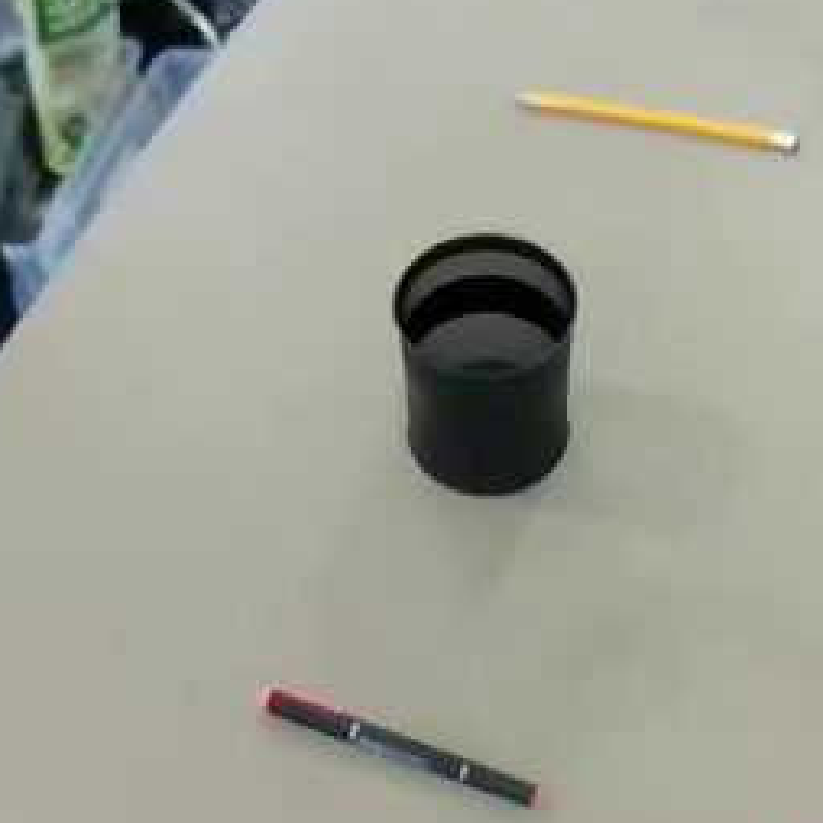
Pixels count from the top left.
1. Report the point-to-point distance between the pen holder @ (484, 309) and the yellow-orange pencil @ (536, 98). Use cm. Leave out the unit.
23.5
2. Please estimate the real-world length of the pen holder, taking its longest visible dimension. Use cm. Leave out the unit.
12.6
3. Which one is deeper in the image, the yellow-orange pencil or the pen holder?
yellow-orange pencil
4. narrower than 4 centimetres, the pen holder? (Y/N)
N
